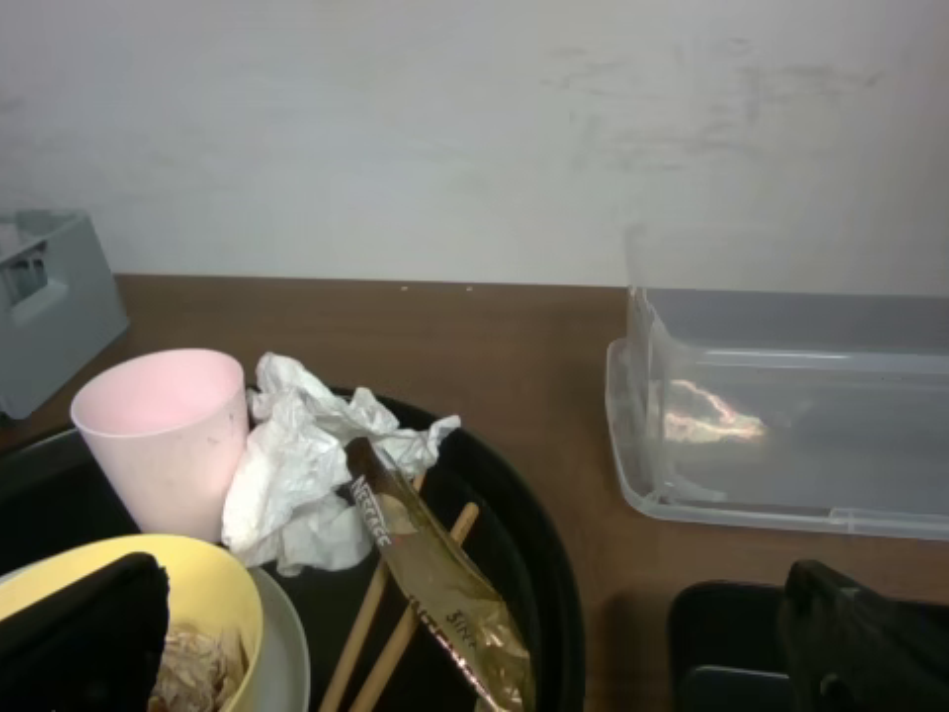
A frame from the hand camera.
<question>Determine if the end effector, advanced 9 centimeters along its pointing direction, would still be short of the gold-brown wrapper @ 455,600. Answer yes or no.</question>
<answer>Yes.</answer>
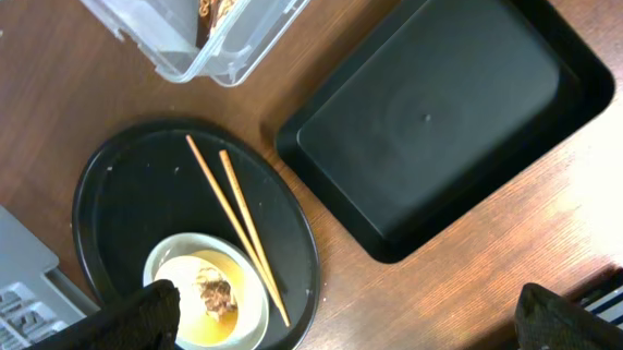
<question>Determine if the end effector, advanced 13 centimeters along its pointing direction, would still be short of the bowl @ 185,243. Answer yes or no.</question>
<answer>Yes.</answer>
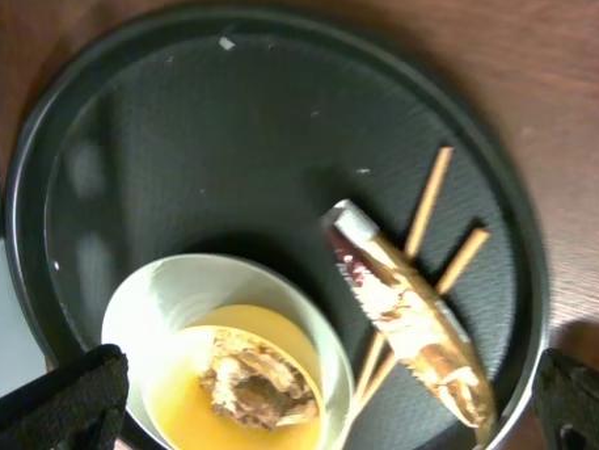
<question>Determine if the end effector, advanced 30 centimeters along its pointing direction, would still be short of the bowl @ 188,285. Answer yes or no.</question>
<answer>No.</answer>
